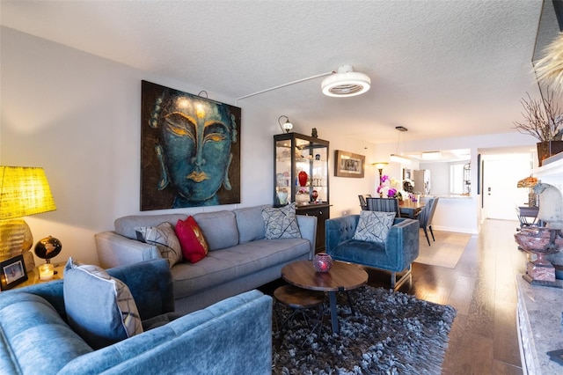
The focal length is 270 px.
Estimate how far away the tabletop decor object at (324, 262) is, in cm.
235.2
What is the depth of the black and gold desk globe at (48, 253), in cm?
188.5
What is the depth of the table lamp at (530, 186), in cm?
344.3
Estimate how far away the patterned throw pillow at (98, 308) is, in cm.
101.0
